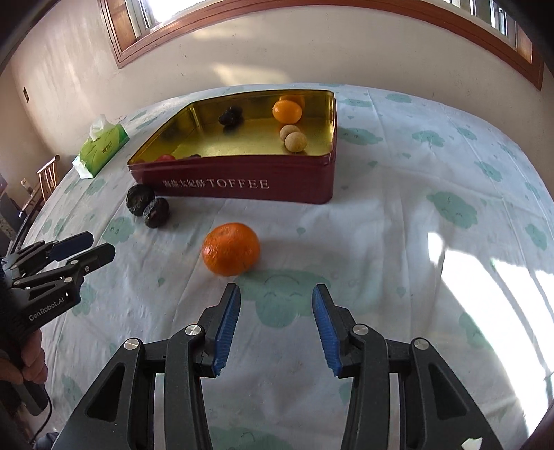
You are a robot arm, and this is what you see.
the dark fruit @ [229, 118] depth: 29 centimeters
camera-to-red toffee tin @ [242, 185] distance: 19 centimeters
measured depth of the green tissue box @ [103, 147]: 32 centimeters
farther item, the point at [218, 154] vs the point at [305, 220]: The point at [218, 154]
farther target (the orange fruit @ [286, 111], the point at [379, 157]): The orange fruit @ [286, 111]
excess range of the point at [213, 216] relative to the point at [165, 297]: 4 centimeters
range to the point at [215, 104]: 29 centimeters
